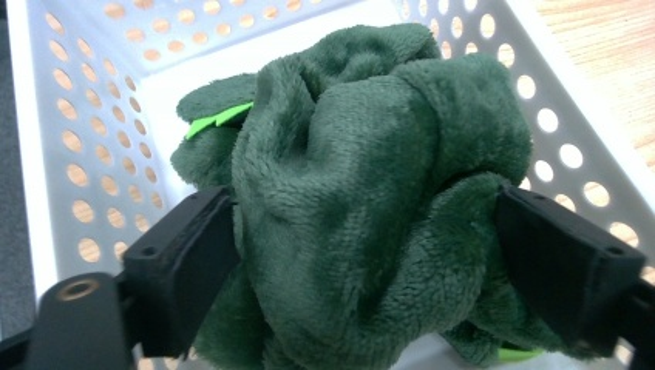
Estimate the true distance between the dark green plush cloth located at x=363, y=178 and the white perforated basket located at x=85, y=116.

127 mm

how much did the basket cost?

i can't tell its price from a photo.

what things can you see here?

a fuzzy dark green cloth-like item with bright green bits, a white basket with round holes, black gripper fingers and a light wood-look surface.

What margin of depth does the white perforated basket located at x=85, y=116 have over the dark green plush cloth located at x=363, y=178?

65 mm

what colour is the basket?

white

